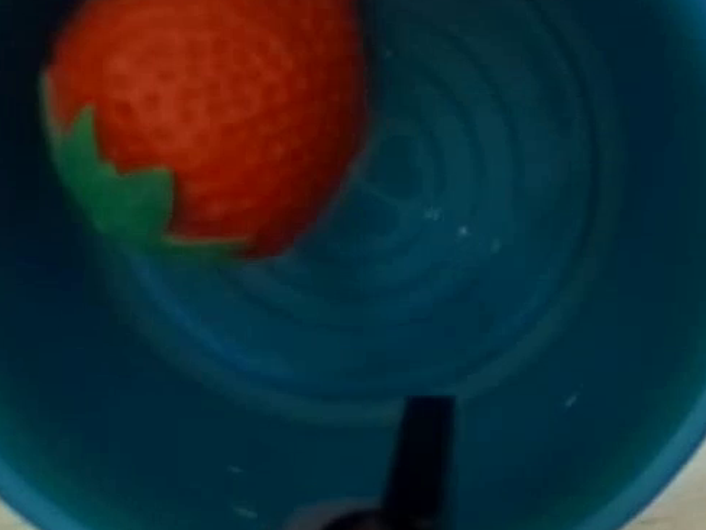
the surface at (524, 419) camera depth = 0.194 m
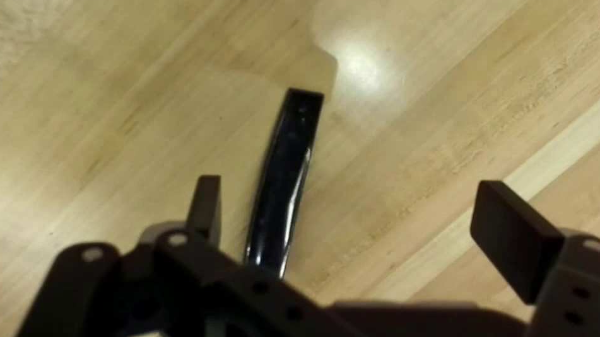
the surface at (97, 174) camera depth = 0.187 m
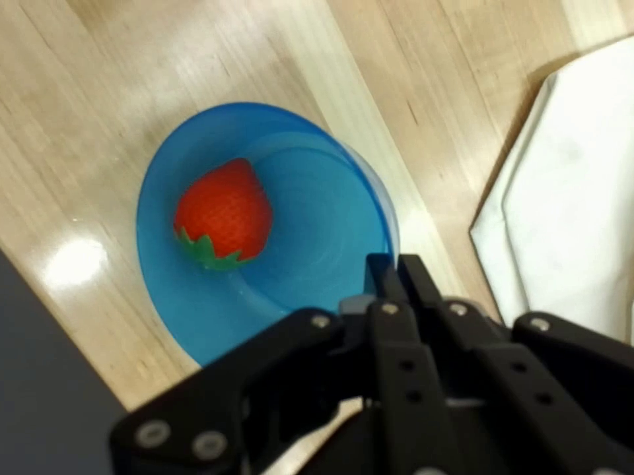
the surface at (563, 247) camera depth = 0.275 m
